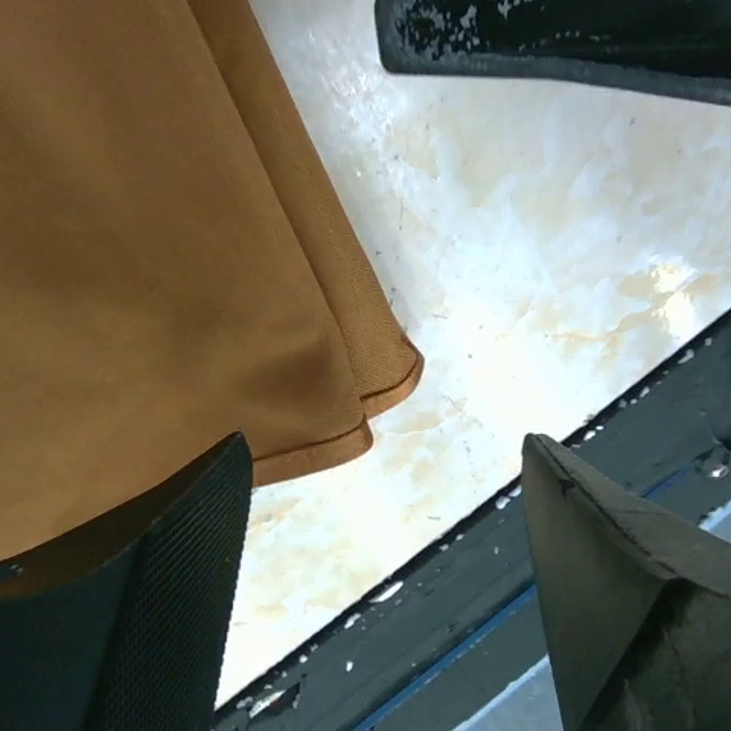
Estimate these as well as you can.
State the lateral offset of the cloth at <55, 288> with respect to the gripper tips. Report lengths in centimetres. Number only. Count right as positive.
-7.9
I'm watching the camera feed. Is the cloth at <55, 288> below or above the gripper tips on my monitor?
Above
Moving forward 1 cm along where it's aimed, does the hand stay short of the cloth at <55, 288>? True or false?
True
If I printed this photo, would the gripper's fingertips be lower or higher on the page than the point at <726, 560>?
Higher
